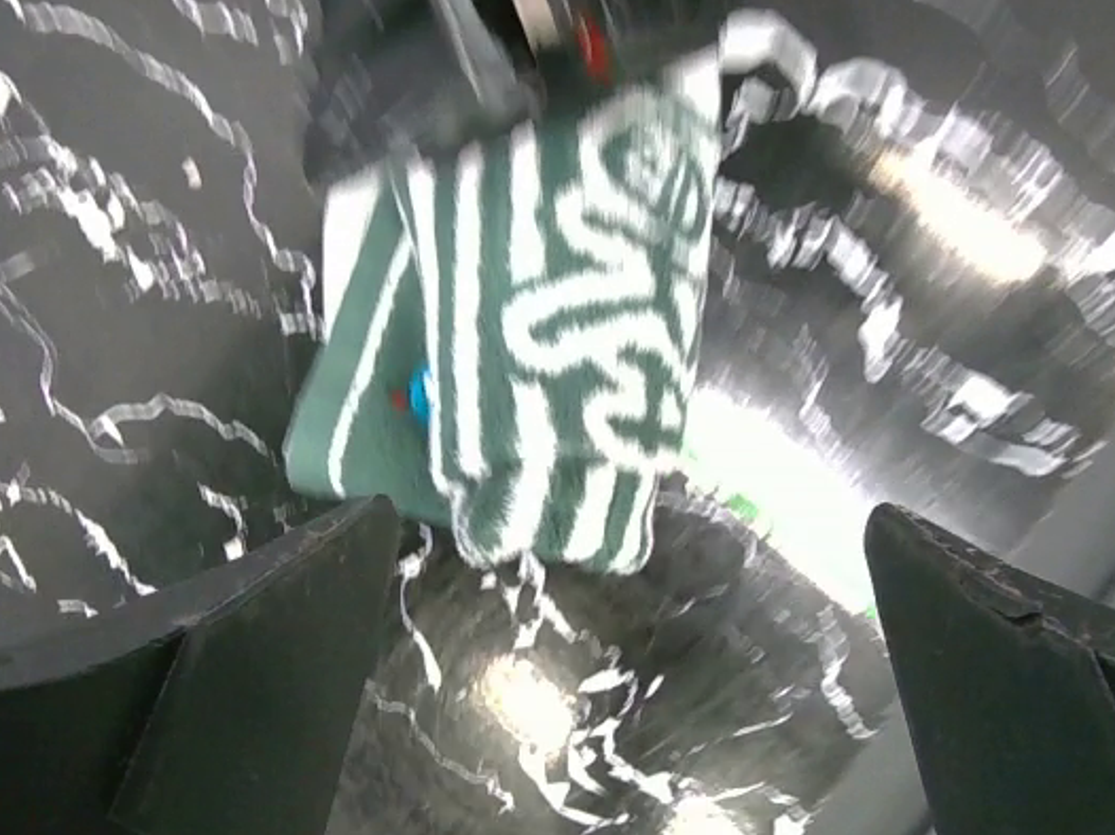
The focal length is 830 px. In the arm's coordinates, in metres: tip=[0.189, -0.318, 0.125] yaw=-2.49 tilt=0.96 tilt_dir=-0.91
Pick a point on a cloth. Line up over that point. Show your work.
Cloth: at (533, 268)
Where the gripper would land: (634, 523)
Gap right in the image ~ -0.025 m
Gap up in the image ~ 0.060 m
Image right, in the arm's axes = (cos(yaw), sin(yaw)) = (cos(-2.49), sin(-2.49)) = (-0.795, -0.606)
Image up, in the arm's axes = (-sin(yaw), cos(yaw)) = (0.606, -0.795)
Move = gap right * image right + gap up * image up = -0.025 * (-0.795, -0.606) + 0.060 * (0.606, -0.795) = (0.056, -0.033) m
Goal = tip + move = (0.189, -0.318) + (0.056, -0.033) = (0.245, -0.351) m
Distance to move = sqrt(0.056**2 + (-0.033)**2) = 0.065 m
Lined up before moving (within 0.02 m)? 0.065 >= 0.02, so no
